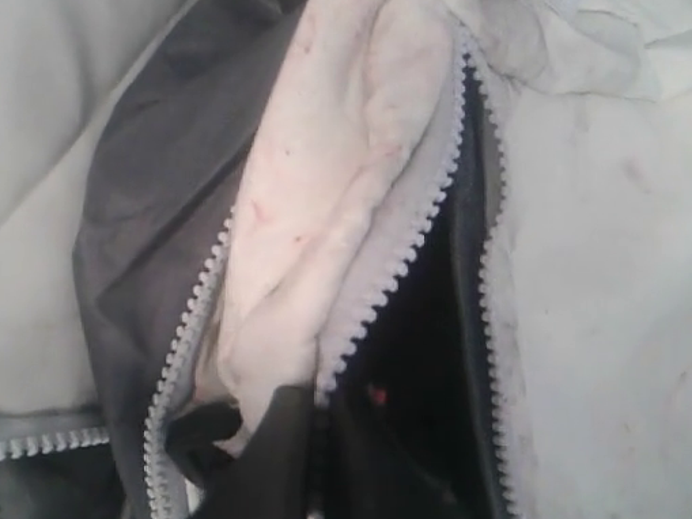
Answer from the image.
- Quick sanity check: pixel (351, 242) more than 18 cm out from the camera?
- nope
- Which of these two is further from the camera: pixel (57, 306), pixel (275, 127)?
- pixel (57, 306)
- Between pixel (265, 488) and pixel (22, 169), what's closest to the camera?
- pixel (265, 488)
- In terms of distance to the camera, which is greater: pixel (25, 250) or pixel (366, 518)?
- pixel (25, 250)
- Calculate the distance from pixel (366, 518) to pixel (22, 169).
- 11.5 cm
